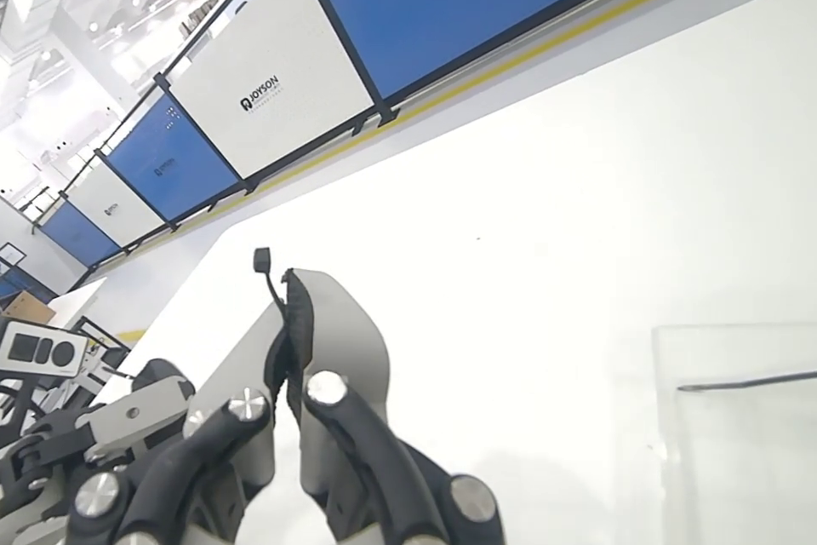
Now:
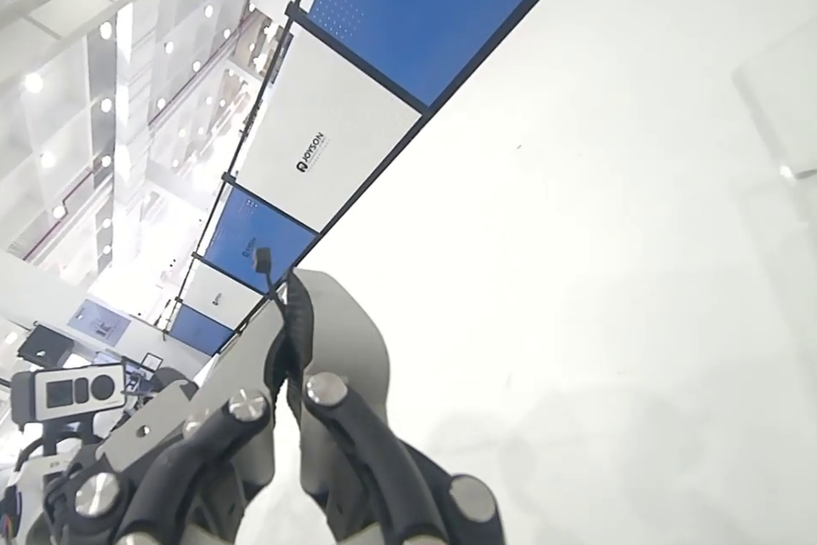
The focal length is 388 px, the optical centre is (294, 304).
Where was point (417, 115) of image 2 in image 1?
[371, 102]
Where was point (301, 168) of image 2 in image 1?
[245, 105]
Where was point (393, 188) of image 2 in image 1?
[359, 207]
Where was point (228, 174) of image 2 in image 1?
[163, 77]
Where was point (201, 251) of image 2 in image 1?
[106, 150]
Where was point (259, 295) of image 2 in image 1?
[158, 219]
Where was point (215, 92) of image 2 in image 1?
out of view
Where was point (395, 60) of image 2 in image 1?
[368, 37]
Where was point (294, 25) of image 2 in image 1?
out of view
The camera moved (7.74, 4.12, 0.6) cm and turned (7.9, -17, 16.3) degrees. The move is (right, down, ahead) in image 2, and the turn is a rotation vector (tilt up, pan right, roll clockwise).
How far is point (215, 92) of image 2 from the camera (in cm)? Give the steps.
Same point in image 1: out of view, so can't triangulate
Depth ≈ 714.0 cm
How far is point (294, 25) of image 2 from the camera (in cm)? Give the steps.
Same point in image 1: out of view, so can't triangulate
Depth ≈ 208.3 cm
